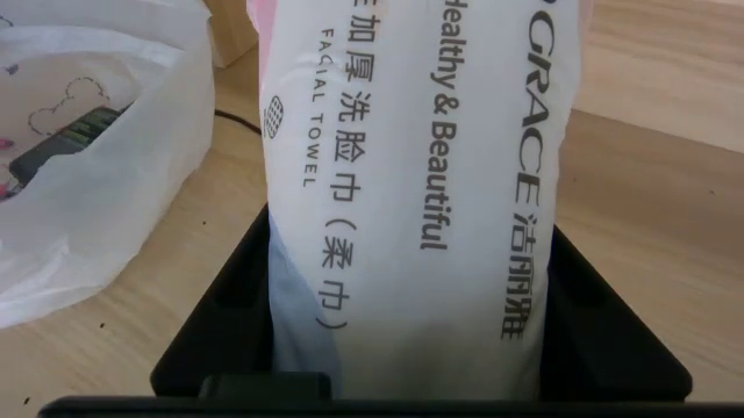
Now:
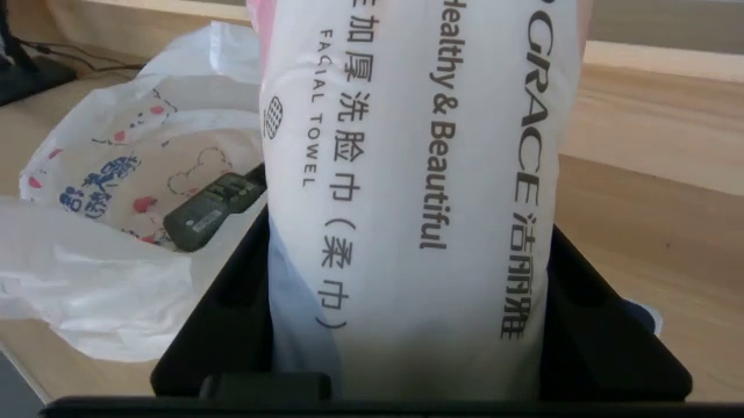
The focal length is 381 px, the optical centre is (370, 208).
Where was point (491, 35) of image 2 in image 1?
moved
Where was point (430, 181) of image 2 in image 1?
moved
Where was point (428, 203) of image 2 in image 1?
moved
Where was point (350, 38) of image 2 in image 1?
moved
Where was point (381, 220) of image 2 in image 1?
moved
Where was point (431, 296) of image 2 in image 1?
moved
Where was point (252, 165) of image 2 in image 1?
[130, 99]
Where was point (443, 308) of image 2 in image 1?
moved
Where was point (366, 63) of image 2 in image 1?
moved
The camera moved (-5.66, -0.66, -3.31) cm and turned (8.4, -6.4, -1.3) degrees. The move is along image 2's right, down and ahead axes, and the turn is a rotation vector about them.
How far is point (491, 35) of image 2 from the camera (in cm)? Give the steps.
Match in image 1: it moved, so can't triangulate
Depth ≈ 7.3 cm
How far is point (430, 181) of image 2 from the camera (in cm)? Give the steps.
Match in image 1: it moved, so can't triangulate
Depth ≈ 7.6 cm
